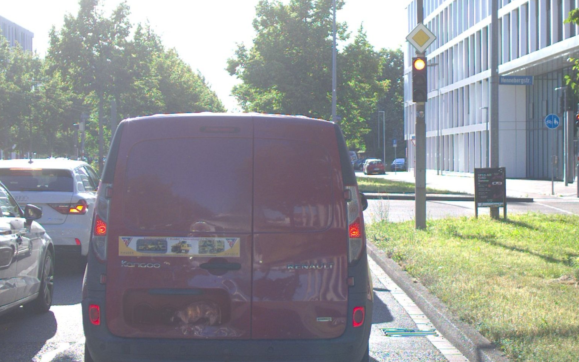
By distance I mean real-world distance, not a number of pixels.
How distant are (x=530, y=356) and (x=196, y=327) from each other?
2.87m

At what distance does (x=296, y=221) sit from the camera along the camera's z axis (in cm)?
749

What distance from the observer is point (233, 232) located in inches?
294

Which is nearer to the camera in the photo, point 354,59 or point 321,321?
point 321,321

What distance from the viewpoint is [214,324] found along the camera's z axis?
756cm

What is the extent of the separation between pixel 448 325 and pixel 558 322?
4.49 ft

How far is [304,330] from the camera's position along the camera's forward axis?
749 centimetres

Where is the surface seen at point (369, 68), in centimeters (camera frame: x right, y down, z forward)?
(411, -577, 6655)

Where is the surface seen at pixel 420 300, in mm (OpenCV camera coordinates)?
(1418, 1281, 14019)

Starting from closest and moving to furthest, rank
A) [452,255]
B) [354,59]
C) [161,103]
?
[452,255]
[354,59]
[161,103]

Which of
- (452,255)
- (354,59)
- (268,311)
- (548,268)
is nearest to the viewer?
(268,311)

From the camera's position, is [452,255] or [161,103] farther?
[161,103]

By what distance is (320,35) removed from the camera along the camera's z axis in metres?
66.6

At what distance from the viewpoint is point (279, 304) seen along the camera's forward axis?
7479 millimetres

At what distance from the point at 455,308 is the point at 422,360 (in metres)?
2.17

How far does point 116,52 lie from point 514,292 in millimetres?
57197

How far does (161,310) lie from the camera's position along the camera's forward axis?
757 centimetres

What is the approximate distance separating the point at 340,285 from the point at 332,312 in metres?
0.16

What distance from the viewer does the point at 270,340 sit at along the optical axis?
7.46 m

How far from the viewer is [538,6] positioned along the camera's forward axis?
72.8 meters

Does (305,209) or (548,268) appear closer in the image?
(305,209)

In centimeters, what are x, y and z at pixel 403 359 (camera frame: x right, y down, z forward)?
(88, 136, 995)

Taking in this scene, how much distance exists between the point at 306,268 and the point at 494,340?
3210 mm
